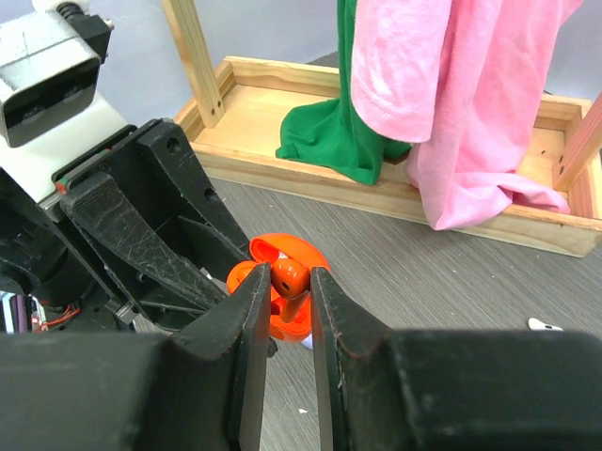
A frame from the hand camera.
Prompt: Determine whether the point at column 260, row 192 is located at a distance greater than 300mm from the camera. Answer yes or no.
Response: Yes

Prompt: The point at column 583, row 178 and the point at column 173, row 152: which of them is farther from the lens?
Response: The point at column 583, row 178

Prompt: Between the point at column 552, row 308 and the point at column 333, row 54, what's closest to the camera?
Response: The point at column 552, row 308

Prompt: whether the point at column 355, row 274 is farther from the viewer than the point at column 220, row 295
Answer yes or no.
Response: Yes

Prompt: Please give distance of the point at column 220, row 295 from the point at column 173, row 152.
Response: 75mm

